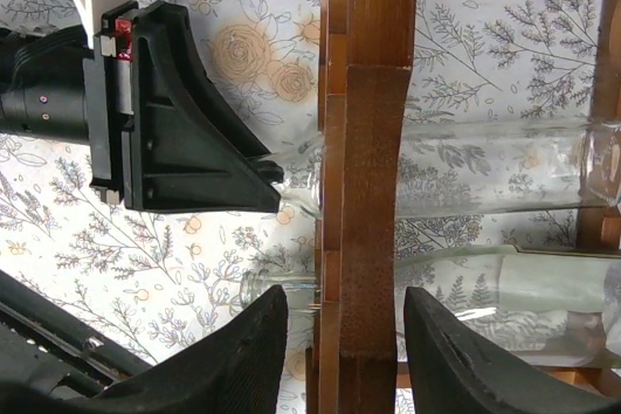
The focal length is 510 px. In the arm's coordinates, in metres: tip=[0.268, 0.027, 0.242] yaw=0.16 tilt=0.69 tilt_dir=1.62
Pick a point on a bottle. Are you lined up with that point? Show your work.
Bottle: at (488, 167)
Where the gripper would land, going straight down: (347, 294)
Error right in the picture ~ 0.129 m
Error up in the picture ~ 0.021 m
Picture right, in the arm's axes = (cos(yaw), sin(yaw)) = (cos(0.16), sin(0.16)) = (0.987, 0.159)
Picture up, in the arm's axes = (-sin(yaw), cos(yaw)) = (-0.159, 0.987)
Move = error right * picture right + error up * picture up = 0.129 * (0.987, 0.159) + 0.021 * (-0.159, 0.987) = (0.124, 0.041) m
Goal = tip + move = (0.268, 0.027) + (0.124, 0.041) = (0.392, 0.068) m
Distance to move = sqrt(0.124**2 + 0.041**2) = 0.131 m
Lined up (within 0.02 m)? 0.131 >= 0.02, so no
